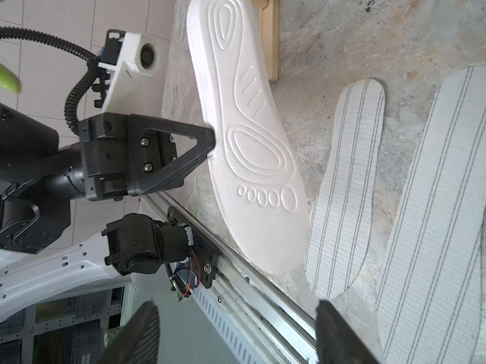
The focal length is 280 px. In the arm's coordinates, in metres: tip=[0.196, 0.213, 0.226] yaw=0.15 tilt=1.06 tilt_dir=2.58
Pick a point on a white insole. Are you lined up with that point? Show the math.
White insole: pixel (429, 286)
Where the gripper would land, going straight down: (453, 249)
Offset right in the image ≈ -0.020 m
Offset up in the image ≈ -0.031 m
Image right, in the arm's axes = (cos(yaw), sin(yaw)) = (cos(0.15), sin(0.15)) = (0.989, 0.149)
Image up, in the arm's axes = (-sin(yaw), cos(yaw)) = (-0.149, 0.989)
Move = offset right · image right + offset up · image up = -0.020 · (0.989, 0.149) + (-0.031) · (-0.149, 0.989) = (-0.015, -0.034) m
Target = tip + move = (0.196, 0.213) + (-0.015, -0.034) = (0.181, 0.179) m
Length of the move = √((-0.015)² + (-0.034)²) = 0.037 m
Lined up (within 0.02 m)? 0.037 ≥ 0.02, so no
